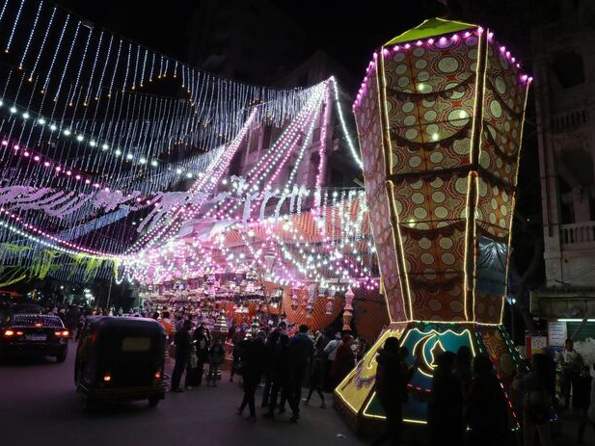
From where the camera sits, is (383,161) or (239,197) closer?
(383,161)

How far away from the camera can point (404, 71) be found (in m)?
7.48

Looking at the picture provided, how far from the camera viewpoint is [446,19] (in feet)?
27.4

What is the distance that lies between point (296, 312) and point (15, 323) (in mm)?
8575

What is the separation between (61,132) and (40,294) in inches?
1894

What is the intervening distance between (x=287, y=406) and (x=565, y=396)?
20.7 ft

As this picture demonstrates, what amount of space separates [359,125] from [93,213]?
13.5m

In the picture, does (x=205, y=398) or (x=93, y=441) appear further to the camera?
(x=205, y=398)

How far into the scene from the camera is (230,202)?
53.5 ft

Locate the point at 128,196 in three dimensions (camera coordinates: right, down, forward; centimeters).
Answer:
(-515, -83, 1353)

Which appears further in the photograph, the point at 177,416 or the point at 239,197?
the point at 239,197

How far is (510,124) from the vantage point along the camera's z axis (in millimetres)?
7618

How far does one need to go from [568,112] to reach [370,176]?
8207 millimetres

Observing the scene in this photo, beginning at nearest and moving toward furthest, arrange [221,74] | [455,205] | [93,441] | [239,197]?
1. [93,441]
2. [455,205]
3. [239,197]
4. [221,74]

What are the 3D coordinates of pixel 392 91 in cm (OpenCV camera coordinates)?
(170, -234, 754)

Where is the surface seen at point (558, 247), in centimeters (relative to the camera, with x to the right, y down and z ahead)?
(743, 69, 1171)

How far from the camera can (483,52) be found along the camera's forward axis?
23.1 feet

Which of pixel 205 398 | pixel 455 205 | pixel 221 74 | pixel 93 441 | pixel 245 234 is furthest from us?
pixel 221 74

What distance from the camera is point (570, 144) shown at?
12.3 metres

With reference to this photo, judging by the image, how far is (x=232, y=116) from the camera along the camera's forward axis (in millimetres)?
18279

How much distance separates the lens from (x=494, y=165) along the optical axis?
727 cm

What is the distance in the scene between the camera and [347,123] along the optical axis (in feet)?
67.1

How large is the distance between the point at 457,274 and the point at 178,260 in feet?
60.0
